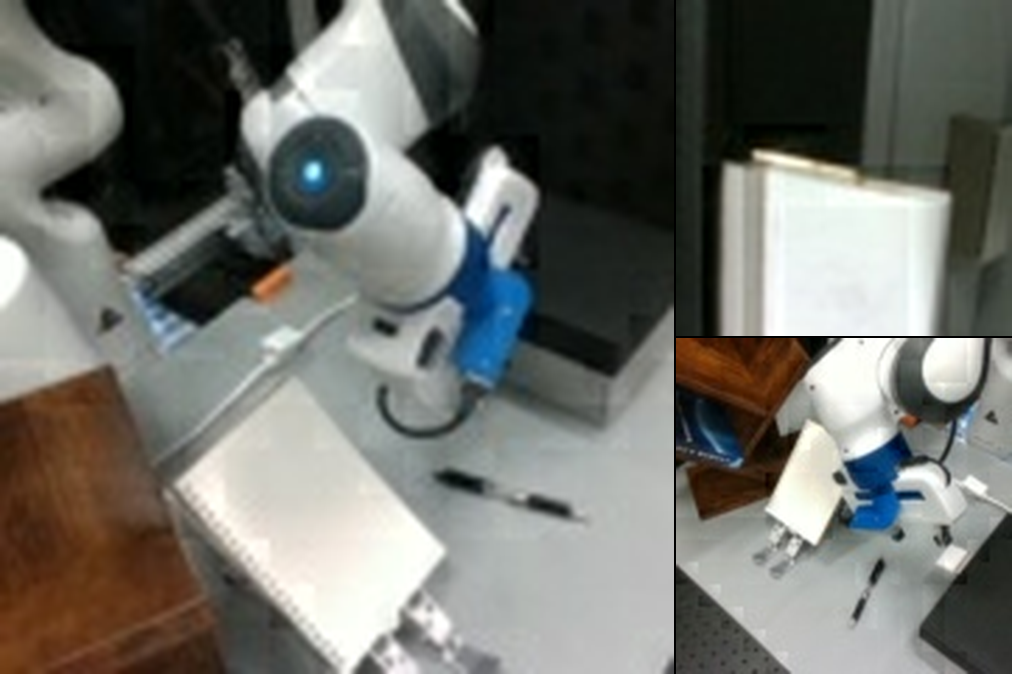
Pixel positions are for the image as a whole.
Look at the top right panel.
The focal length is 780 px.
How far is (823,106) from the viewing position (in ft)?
0.502

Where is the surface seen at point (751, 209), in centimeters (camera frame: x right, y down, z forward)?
(-1.6, 0.7, 13.5)

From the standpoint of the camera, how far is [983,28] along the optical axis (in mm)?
196

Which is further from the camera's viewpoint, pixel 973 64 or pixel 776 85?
pixel 973 64

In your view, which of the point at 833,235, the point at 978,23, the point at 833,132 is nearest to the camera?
the point at 833,235

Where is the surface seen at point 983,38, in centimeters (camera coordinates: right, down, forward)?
(3.5, -3.2, 19.7)

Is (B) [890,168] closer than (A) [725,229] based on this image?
No

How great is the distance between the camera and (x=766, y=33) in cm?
13.7

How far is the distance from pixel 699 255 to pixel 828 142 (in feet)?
0.115

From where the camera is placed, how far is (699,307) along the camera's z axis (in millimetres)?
143

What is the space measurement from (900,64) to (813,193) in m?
0.055

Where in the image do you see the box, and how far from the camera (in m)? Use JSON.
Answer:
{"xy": [854, 302], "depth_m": 0.126}

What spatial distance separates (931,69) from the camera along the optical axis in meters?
0.181

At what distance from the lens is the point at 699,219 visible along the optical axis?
0.452 feet

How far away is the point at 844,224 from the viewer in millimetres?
123

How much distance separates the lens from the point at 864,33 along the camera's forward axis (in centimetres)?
15.8

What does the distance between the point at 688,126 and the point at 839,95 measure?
3.5 centimetres

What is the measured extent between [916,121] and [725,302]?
0.064 meters
